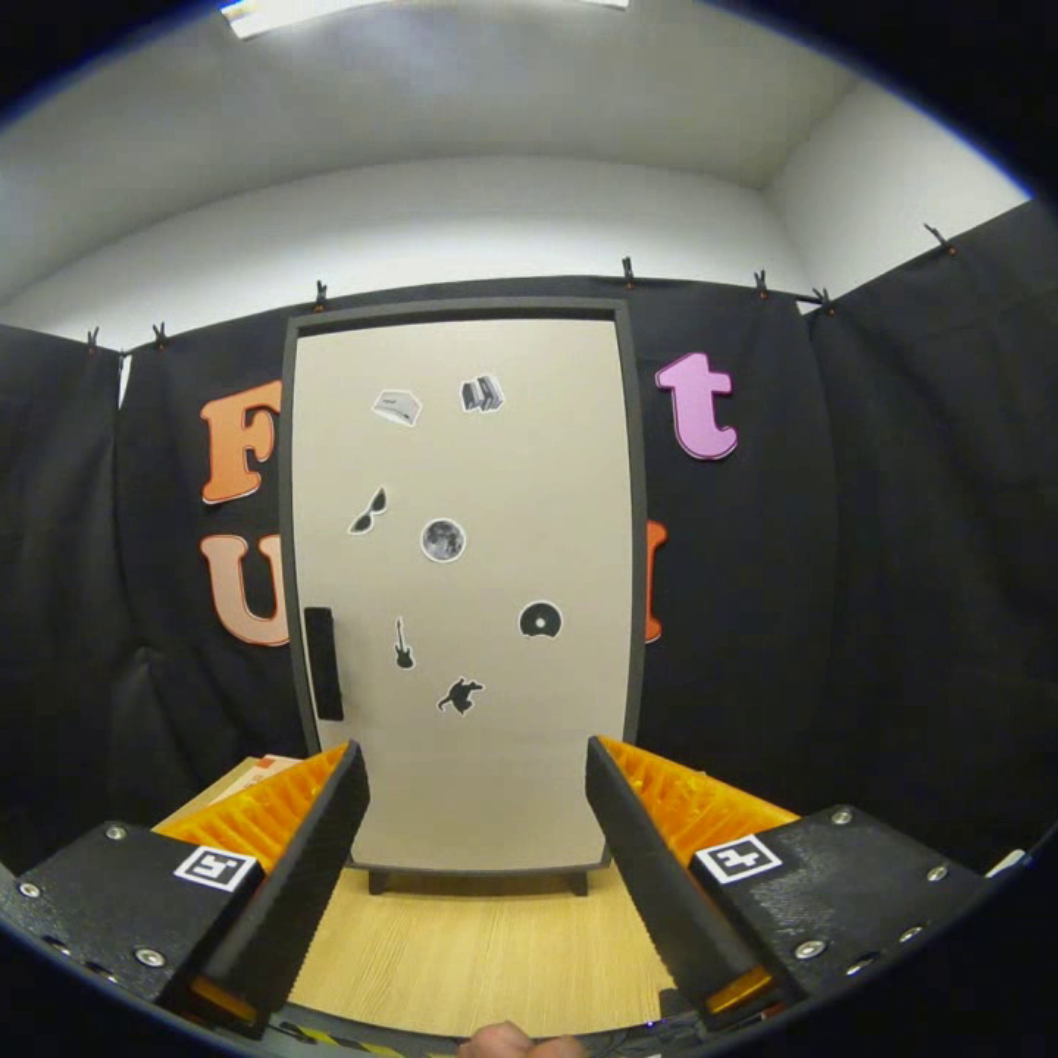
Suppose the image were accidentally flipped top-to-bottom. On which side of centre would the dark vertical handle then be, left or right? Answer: Left
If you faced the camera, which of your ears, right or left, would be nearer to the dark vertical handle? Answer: Right
